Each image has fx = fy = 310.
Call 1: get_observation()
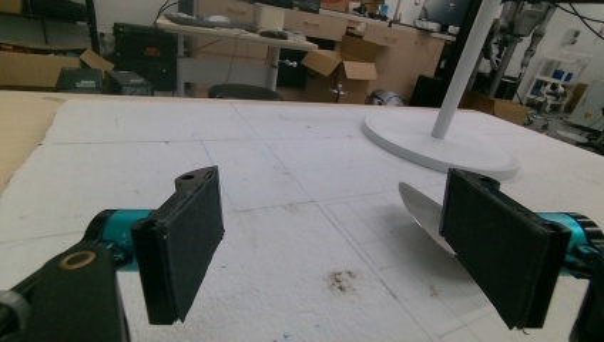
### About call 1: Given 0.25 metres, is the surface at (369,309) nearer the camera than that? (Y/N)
Y.

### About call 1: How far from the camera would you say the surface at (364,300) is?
Roughly 0.169 metres.

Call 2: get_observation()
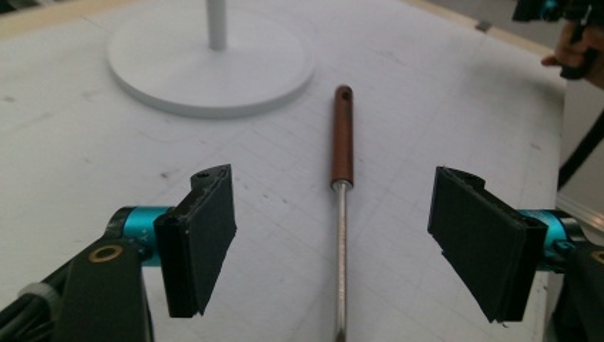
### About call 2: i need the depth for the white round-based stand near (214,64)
Roughly 0.303 metres.

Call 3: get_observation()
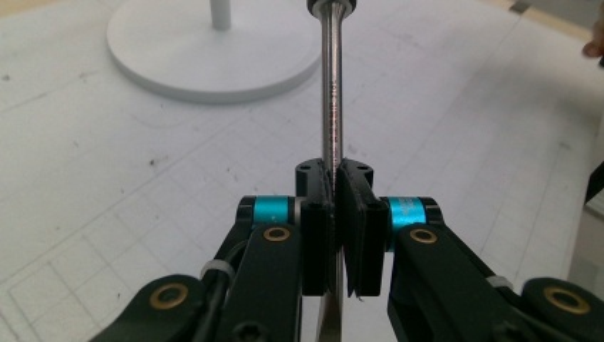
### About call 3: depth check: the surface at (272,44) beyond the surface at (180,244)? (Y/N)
Y.

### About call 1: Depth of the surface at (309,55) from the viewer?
Roughly 2.548 metres.

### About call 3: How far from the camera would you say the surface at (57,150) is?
Roughly 0.214 metres.

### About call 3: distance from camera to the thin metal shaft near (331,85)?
Roughly 0.097 metres.

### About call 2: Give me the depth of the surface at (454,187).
Roughly 0.092 metres.

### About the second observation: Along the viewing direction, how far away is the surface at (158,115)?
Roughly 0.262 metres.

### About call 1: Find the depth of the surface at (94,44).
Roughly 2.404 metres.

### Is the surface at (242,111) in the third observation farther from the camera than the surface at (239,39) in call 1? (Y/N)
N.

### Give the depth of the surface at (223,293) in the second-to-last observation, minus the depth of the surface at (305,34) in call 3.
-0.137 metres.

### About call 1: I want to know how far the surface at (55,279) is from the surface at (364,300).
Roughly 0.149 metres.

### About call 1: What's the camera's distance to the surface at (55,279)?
Roughly 0.053 metres.

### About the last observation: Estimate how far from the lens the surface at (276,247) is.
Roughly 0.065 metres.

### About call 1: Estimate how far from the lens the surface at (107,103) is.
Roughly 0.369 metres.

